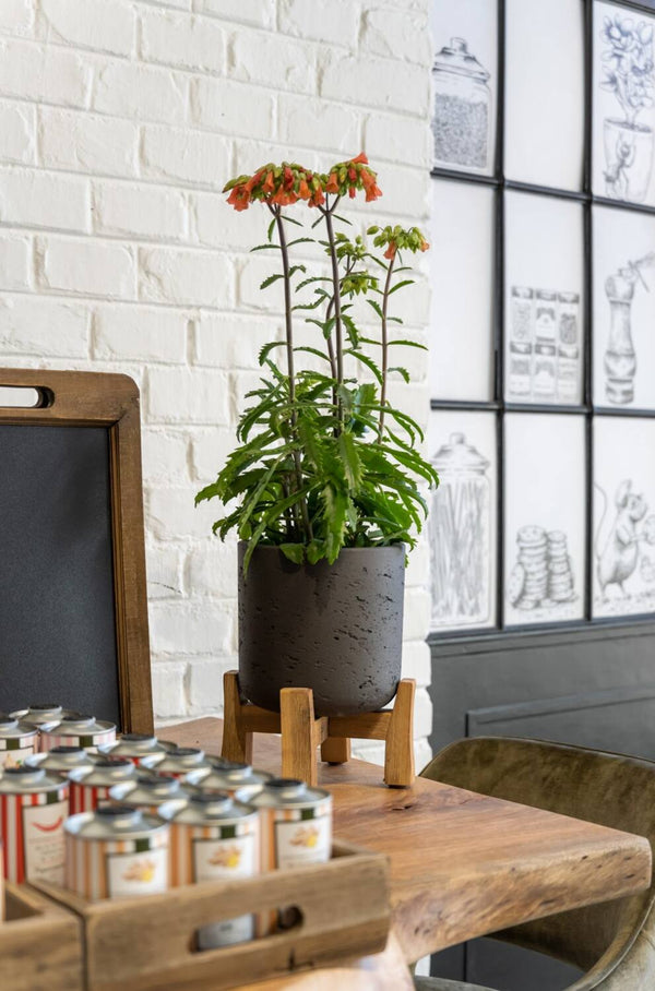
The distance separating pixel (26, 446) and the potted plant at (323, 455) is roughly 0.4 meters.
The distance from the camera to the black concrete pot at (322, 629) is 2.0 meters.
The camera is separated from the potted plant at (323, 455) by 2.0 meters.
Depth-wise, the wooden plant stand at (320, 732) exceeds the tin can lid at (114, 823) by 0.6 meters.
The distance between the lens and pixel (167, 576) is 2.4 meters.
The striped tin can at (214, 854) has a depth from the camera of 1.5 meters.
The camera sees pixel (209, 245) at a depth of 2.5 meters.
From the tin can lid at (114, 823) to the wooden plant stand at (320, 732) it is 0.6 meters.
